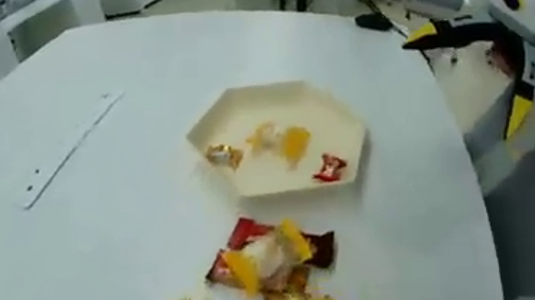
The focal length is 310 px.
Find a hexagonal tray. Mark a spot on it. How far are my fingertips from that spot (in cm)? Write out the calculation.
Where the fingertips would meet: pixel (239, 290), depth ≈ 12.4 cm
Hexagonal tray: pixel (290, 104), depth ≈ 43.0 cm
Ahead = object depth - fingertip depth = 43.0 - 12.4 = 30.6 cm
Right of the fingertips ≈ 6.8 cm
Down from the fingertips ≈ -14.9 cm
Distance = sqrt(ahead^2 + right^2 + down^2) = sqrt(30.6^2 + 6.8^2 + (-14.9)^2) = 34.7 cm
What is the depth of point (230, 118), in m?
0.417
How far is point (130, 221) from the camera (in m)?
0.320
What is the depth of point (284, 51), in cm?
58.1
